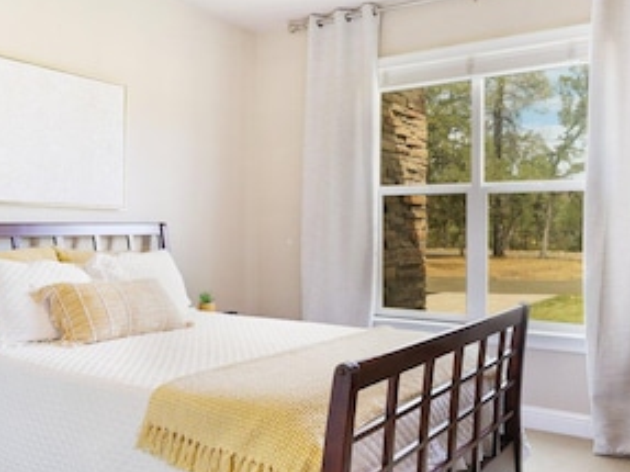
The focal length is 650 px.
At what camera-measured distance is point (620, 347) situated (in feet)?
11.6

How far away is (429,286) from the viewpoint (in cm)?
446

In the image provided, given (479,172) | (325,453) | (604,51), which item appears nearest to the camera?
(325,453)

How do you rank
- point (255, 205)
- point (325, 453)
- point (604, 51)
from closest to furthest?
point (325, 453) → point (604, 51) → point (255, 205)

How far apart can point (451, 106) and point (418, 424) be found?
274cm

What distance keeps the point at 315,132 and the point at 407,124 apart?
2.10ft

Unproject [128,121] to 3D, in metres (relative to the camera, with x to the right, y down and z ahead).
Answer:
(-1.16, -0.71, 3.98)

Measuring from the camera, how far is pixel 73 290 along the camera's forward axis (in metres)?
2.79

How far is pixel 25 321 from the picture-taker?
270cm

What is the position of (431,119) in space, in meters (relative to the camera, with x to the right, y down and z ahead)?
(0.78, -0.79, 4.43)

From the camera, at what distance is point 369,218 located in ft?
14.3

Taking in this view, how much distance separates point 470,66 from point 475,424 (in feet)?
8.16

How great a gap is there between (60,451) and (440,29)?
11.0 ft

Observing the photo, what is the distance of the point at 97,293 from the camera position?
2851 millimetres

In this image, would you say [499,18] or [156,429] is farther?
[499,18]

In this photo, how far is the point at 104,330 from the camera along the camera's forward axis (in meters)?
2.76

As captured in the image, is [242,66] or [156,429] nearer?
[156,429]

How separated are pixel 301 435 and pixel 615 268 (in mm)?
2540

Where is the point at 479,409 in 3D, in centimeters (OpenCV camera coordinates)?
(61, 64, 245)

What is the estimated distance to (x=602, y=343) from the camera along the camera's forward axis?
358 centimetres

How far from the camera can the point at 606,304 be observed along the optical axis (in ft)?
11.7

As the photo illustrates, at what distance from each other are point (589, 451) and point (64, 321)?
110 inches

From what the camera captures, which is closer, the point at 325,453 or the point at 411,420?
the point at 325,453
